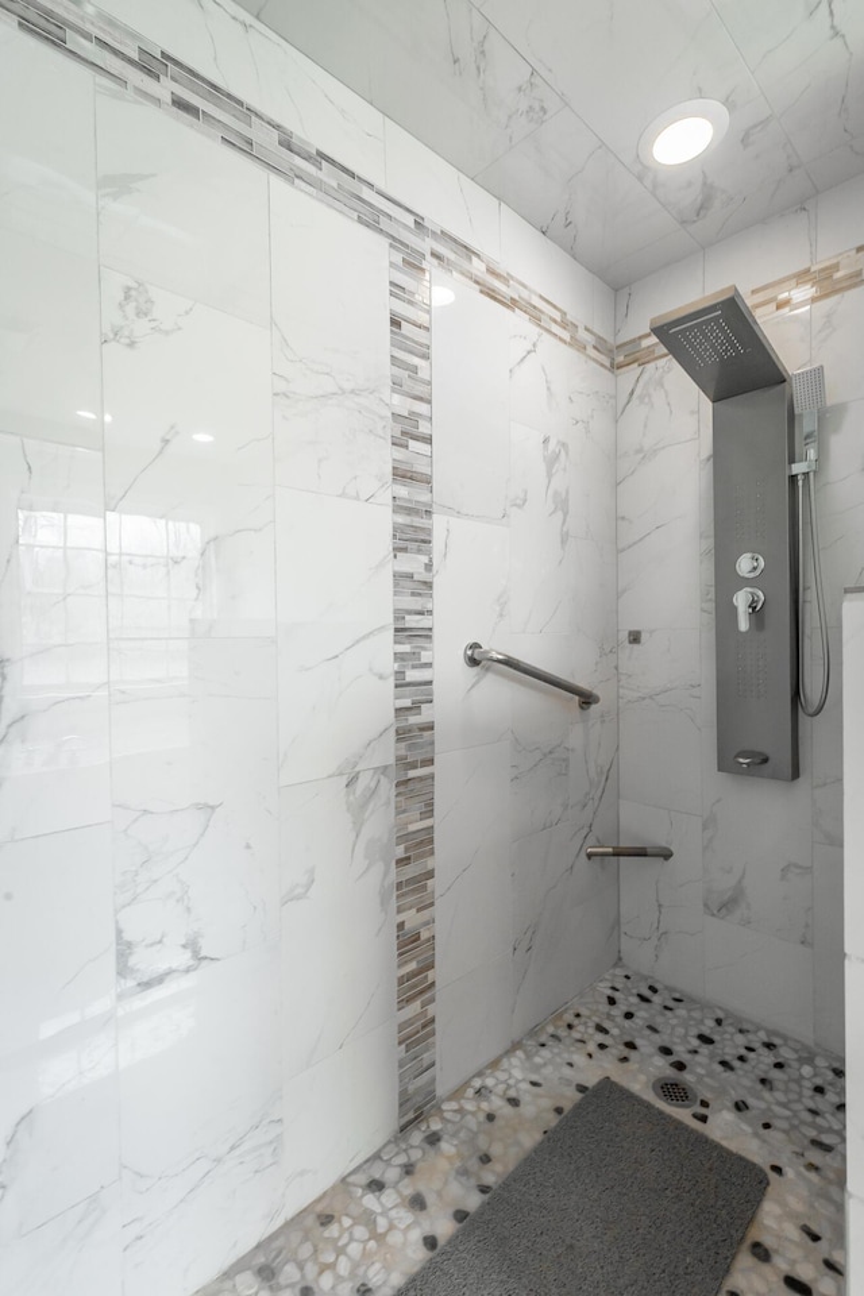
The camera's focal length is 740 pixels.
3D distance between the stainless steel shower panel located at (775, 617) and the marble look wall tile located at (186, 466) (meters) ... 1.53
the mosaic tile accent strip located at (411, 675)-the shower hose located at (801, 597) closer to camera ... mosaic tile accent strip
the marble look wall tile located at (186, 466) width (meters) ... 0.30
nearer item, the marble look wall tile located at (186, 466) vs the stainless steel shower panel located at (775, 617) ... marble look wall tile
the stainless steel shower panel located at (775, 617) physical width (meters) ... 0.21
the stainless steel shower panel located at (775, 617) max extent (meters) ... 1.04
